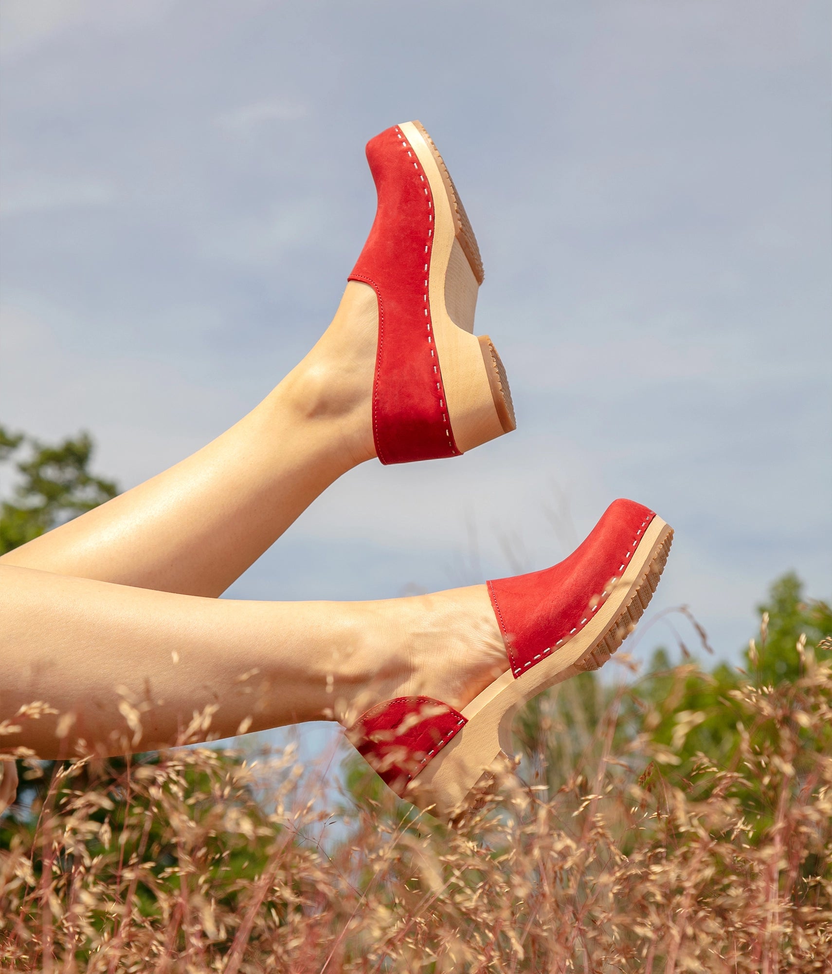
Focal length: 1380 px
max dimension of the red nubuck leather upper at (x=402, y=309):
23 centimetres.
